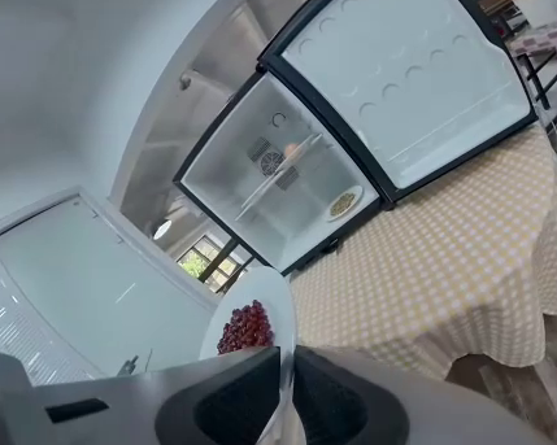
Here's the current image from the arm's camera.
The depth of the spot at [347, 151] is 46.6 cm.
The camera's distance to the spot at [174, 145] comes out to 403.9 cm.
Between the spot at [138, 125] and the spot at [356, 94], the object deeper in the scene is the spot at [138, 125].
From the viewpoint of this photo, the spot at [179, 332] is 126.3 cm away.
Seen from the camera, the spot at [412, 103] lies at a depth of 32.3 cm.
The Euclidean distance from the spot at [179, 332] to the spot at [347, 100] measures 166.1 cm.
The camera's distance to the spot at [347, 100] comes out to 36.9 cm.
